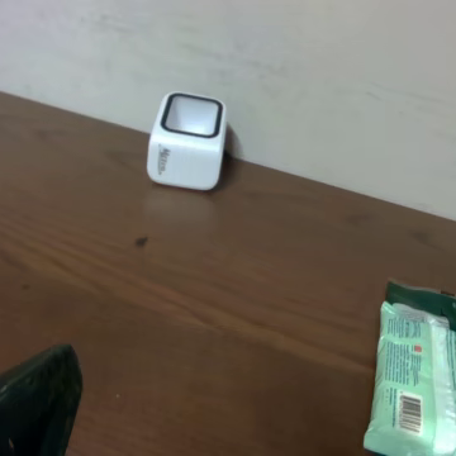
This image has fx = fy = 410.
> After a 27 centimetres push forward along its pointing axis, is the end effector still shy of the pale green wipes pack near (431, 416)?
no
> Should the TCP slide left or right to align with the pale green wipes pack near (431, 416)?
With respect to the fingers, the pale green wipes pack near (431, 416) is located on the right.
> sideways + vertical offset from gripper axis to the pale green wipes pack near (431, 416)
Aligning the claw with the pale green wipes pack near (431, 416) in the gripper frame takes 9.7 centimetres to the right and 14.9 centimetres down.
